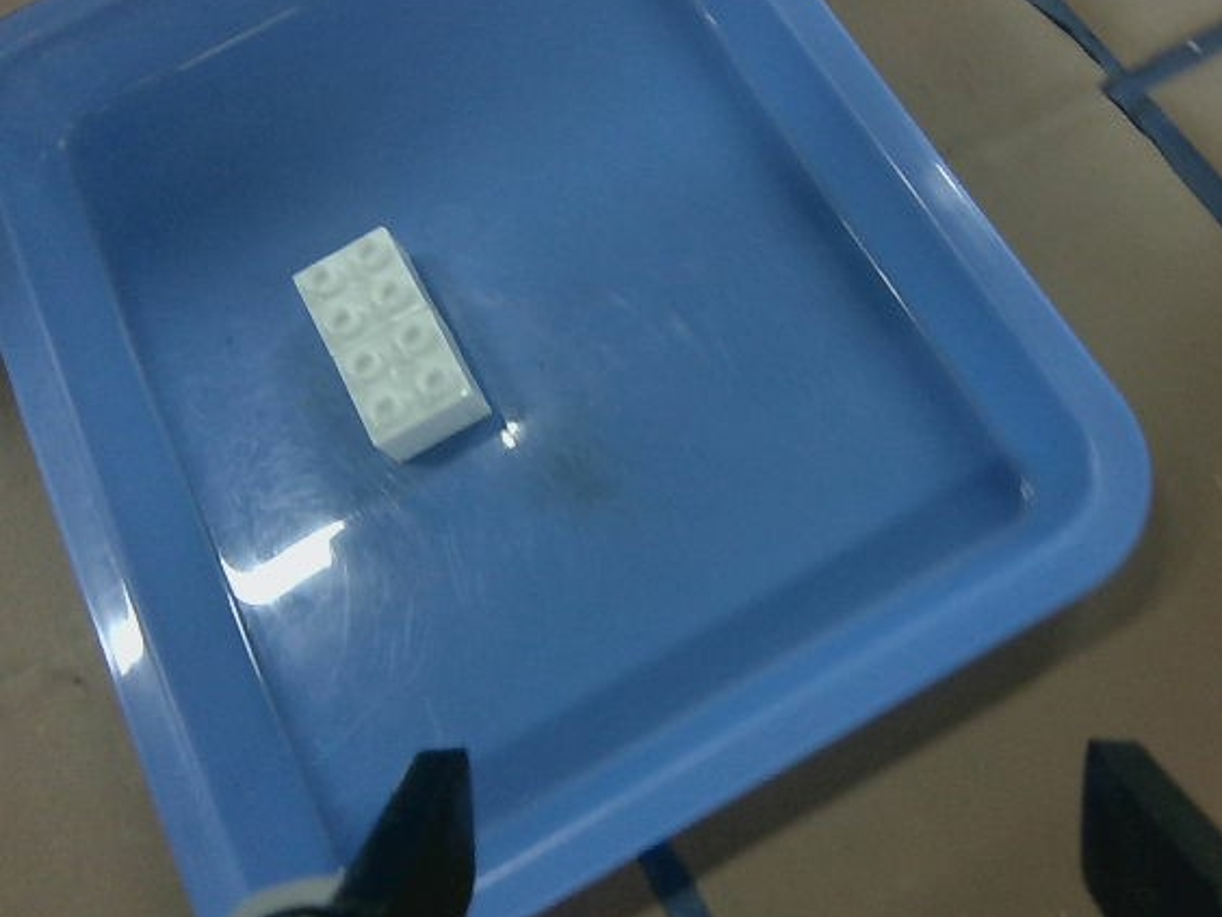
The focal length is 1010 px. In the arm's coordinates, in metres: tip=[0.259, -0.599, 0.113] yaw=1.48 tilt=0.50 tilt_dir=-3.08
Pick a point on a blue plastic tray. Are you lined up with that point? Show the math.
Blue plastic tray: pixel (802, 454)
Where the gripper would land: (783, 784)
Error right in the picture ≈ 0.010 m
Error up in the picture ≈ 0.089 m
Picture right, in the arm's axes = (cos(yaw), sin(yaw)) = (cos(1.48), sin(1.48)) = (0.091, 0.996)
Picture up, in the arm's axes = (-sin(yaw), cos(yaw)) = (-0.996, 0.091)
Move = error right × picture right + error up × picture up = 0.010 × (0.091, 0.996) + 0.089 × (-0.996, 0.091) = (-0.088, 0.018) m
Target = tip + move = (0.259, -0.599) + (-0.088, 0.018) = (0.171, -0.581) m
Distance to move = √((-0.088)² + 0.018²) = 0.090 m
Lined up (within 0.02 m)? 0.090 ≥ 0.02, so no
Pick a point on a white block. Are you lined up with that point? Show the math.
White block: pixel (417, 395)
Where the gripper would land: (783, 784)
Error right in the picture ≈ -0.101 m
Error up in the picture ≈ 0.106 m
Picture right, in the arm's axes = (cos(yaw), sin(yaw)) = (cos(1.48), sin(1.48)) = (0.091, 0.996)
Picture up, in the arm's axes = (-sin(yaw), cos(yaw)) = (-0.996, 0.091)
Move = error right × picture right + error up × picture up = -0.101 × (0.091, 0.996) + 0.106 × (-0.996, 0.091) = (-0.115, -0.091) m
Target = tip + move = (0.259, -0.599) + (-0.115, -0.091) = (0.144, -0.690) m
Distance to move = √((-0.115)² + (-0.091)²) = 0.147 m
Lined up (within 0.02 m)? 0.147 ≥ 0.02, so no
